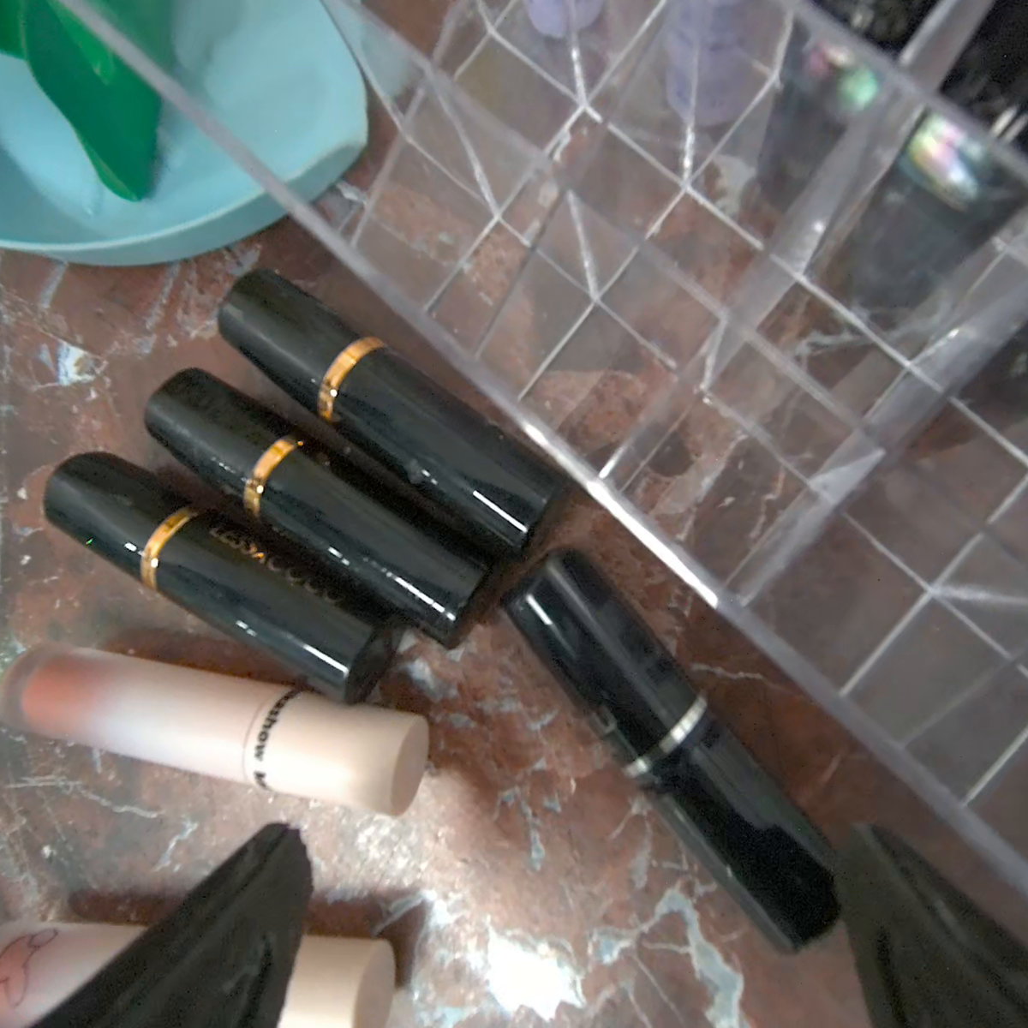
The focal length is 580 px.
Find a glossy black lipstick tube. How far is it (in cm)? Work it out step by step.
Position in the image: (204, 562)
Opposite edges: (56, 470), (384, 670)
Span in the image = √((384 - 56)² + (670 - 470)²) = 384 px
Actual span ≈ 8.1 cm
Distance = focal length · actual span / span in the image = 580 · 8.1 / 384 = 12.2 cm
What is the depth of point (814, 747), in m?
0.115
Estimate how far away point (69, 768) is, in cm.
14.0
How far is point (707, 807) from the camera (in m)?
0.100
